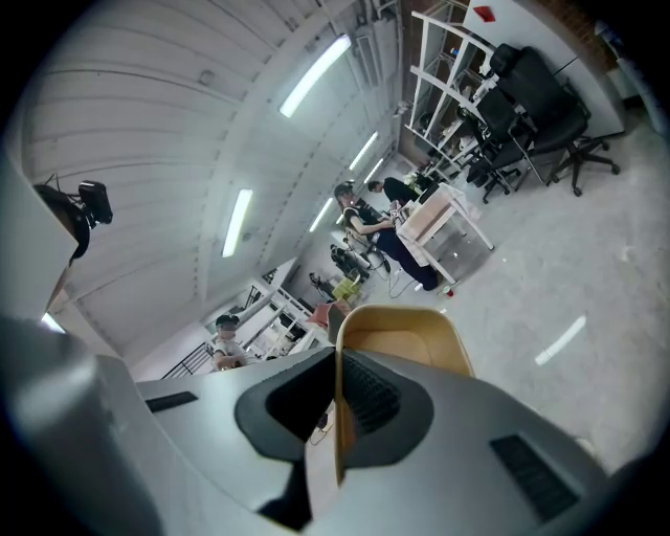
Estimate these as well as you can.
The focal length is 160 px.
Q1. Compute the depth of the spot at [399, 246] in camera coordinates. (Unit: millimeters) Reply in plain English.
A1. The spot at [399, 246] sits 1551 mm from the camera.

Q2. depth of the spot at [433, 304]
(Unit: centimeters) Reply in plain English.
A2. The estimated depth of the spot at [433, 304] from the camera is 144.1 cm.

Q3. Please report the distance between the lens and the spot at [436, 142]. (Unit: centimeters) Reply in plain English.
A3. The camera is separated from the spot at [436, 142] by 275.9 cm.

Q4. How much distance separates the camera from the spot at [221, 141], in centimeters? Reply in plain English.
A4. The distance between the lens and the spot at [221, 141] is 122.8 cm.

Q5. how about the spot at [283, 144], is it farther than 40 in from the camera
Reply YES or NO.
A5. YES

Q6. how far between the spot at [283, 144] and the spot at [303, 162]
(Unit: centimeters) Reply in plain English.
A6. The Euclidean distance from the spot at [283, 144] to the spot at [303, 162] measures 76.7 cm.

